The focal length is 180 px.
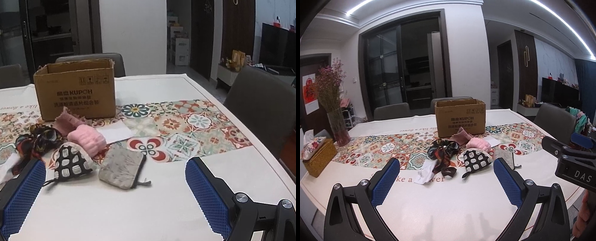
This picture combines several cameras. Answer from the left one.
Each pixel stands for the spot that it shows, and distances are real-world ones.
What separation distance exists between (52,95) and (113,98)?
0.175m

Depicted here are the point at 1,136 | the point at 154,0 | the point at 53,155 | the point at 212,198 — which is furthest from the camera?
the point at 154,0

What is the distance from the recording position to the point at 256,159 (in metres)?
0.397

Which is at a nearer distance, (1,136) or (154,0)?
(1,136)

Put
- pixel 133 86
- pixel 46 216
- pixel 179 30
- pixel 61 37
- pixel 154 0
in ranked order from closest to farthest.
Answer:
pixel 46 216 < pixel 133 86 < pixel 154 0 < pixel 61 37 < pixel 179 30

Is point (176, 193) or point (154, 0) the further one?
point (154, 0)

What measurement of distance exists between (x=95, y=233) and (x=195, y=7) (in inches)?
149.00

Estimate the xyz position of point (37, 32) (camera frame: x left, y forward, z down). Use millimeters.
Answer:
(2249, 3016, -1827)

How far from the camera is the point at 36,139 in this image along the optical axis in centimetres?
37.0

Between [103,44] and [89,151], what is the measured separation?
134.5cm

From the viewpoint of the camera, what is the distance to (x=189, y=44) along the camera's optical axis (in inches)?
139.08

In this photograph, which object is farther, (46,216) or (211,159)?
(211,159)

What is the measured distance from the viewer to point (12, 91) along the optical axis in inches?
28.15

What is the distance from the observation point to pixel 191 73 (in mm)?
3349

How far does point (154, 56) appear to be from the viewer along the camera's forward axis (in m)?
1.614

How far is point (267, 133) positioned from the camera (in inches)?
21.74

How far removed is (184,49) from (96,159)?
365.1 cm

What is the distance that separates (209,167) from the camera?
0.382 m

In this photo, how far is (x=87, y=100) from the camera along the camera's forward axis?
49.1cm

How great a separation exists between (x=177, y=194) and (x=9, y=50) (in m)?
1.986

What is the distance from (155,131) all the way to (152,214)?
24.5 cm

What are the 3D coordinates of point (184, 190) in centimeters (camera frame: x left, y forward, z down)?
(-7.3, 33.0, 13.2)

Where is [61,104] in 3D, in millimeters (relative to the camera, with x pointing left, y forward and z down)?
(246, 480, -44)
